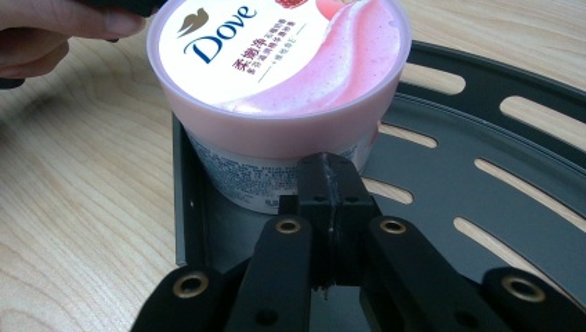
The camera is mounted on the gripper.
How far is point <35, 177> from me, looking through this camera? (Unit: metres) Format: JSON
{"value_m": 0.161}
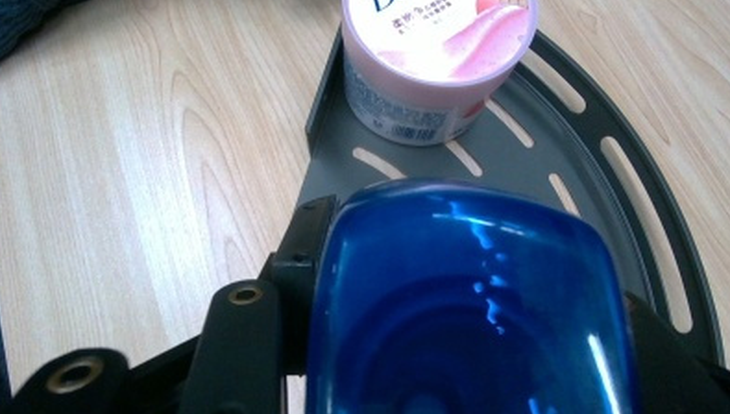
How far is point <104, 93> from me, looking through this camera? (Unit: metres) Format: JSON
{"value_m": 0.250}
